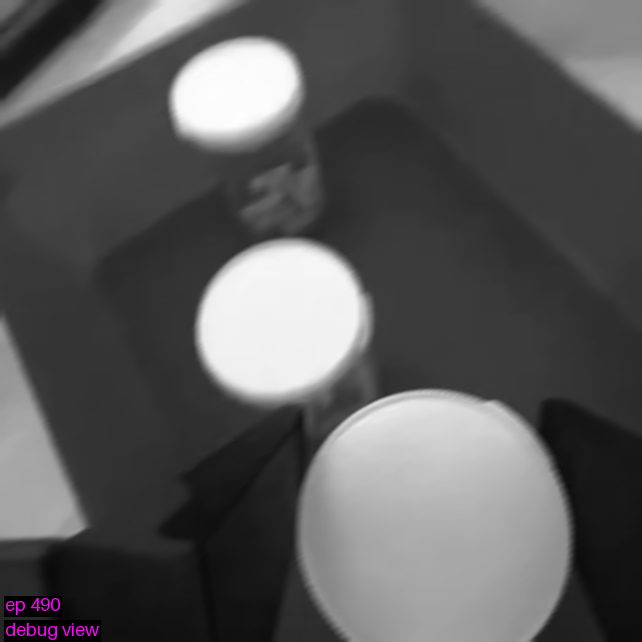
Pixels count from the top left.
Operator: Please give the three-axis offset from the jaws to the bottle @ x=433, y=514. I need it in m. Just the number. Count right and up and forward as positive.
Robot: (0.000, -0.002, -0.023)
